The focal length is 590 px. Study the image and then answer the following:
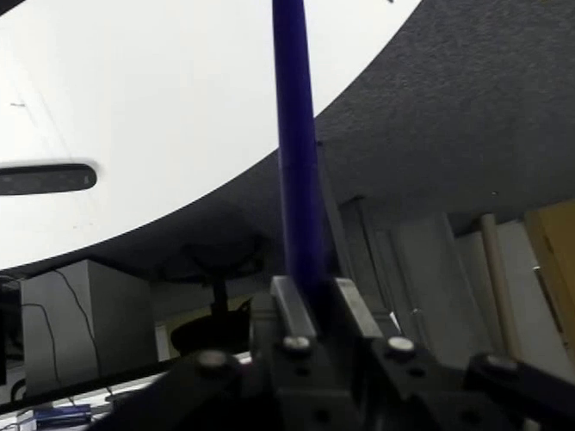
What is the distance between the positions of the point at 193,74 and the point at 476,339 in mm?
2797

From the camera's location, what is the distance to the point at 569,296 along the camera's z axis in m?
3.38

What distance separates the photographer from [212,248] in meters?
2.94

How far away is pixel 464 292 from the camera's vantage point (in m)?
3.09

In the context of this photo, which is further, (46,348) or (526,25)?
(46,348)

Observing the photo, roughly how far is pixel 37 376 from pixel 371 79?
72.47 inches

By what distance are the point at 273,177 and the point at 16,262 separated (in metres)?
1.65

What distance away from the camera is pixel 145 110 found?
1.765 feet

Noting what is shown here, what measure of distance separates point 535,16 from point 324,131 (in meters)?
0.70

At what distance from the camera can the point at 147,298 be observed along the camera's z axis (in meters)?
3.07

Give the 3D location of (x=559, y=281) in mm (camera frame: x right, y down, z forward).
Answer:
(1437, 363, 3405)

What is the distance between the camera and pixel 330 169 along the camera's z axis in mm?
2446

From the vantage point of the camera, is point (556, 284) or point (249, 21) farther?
point (556, 284)

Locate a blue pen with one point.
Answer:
[296, 109]

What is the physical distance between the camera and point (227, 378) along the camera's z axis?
0.11m

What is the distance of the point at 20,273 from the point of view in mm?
2633

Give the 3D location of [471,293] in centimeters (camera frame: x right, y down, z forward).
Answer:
(89.8, 39.5, 309.0)

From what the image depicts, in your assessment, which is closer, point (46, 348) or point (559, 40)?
point (559, 40)
